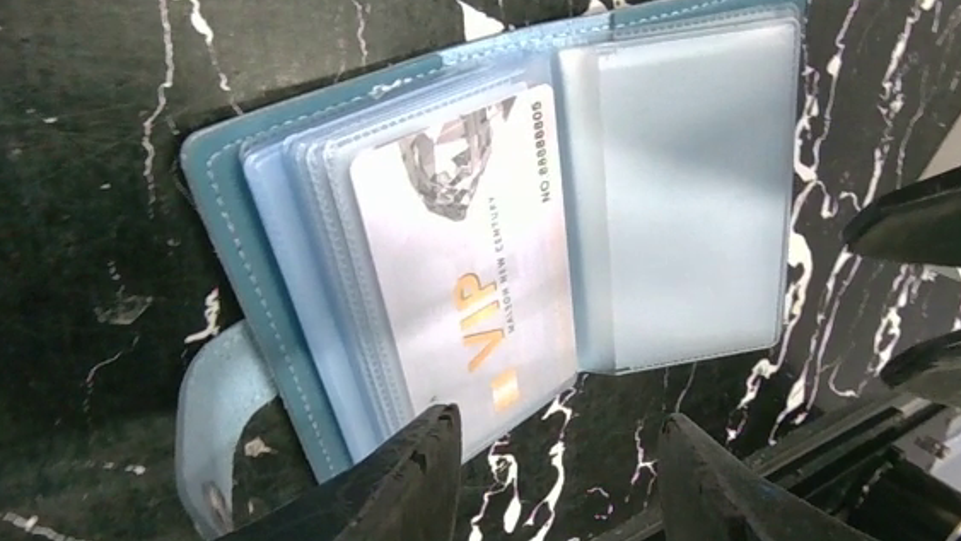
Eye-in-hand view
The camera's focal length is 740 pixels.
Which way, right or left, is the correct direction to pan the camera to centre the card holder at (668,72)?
right
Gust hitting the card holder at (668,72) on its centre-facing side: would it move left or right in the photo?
right
